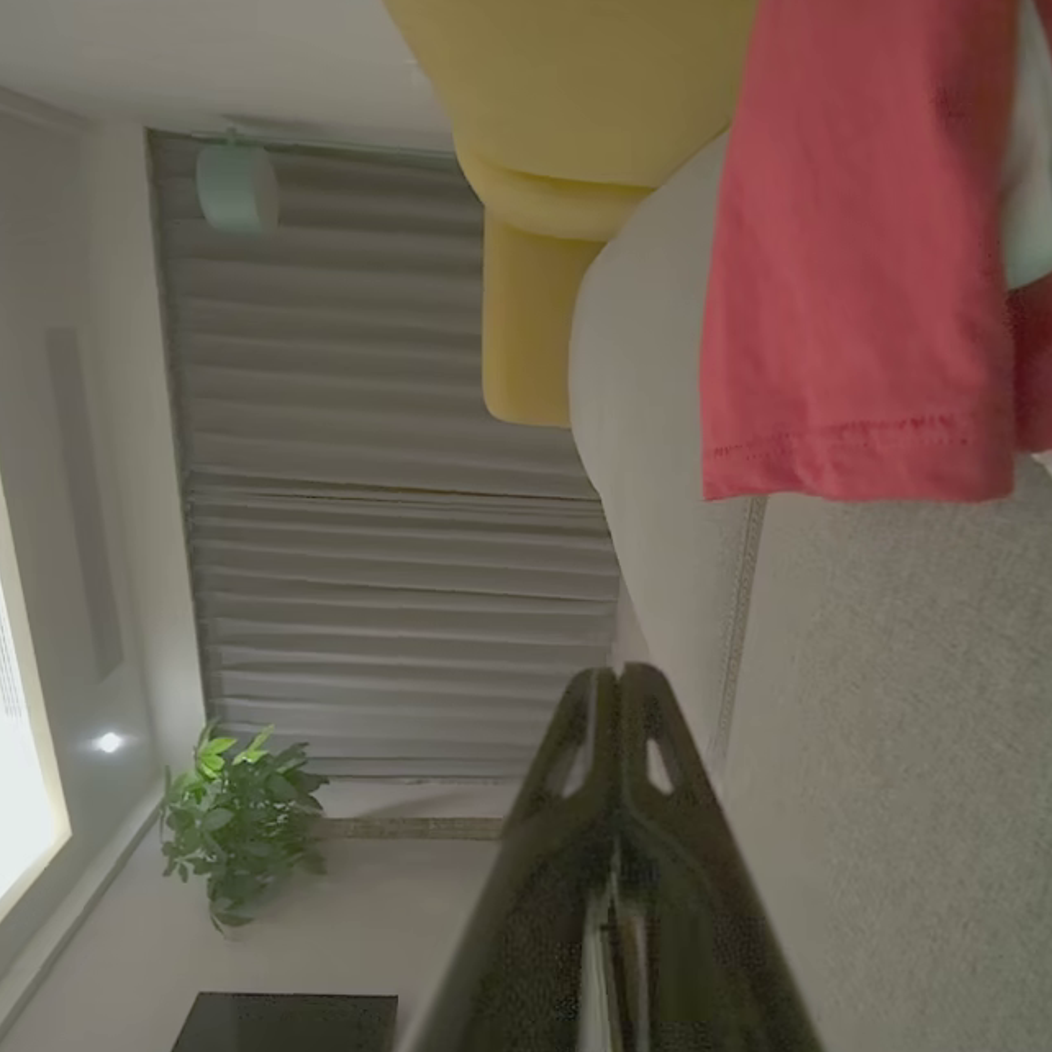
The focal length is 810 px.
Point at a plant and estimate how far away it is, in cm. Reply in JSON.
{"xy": [240, 802], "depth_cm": 332.8}
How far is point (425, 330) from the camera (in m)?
3.534
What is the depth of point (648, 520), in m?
0.803
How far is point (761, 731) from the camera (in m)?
0.366
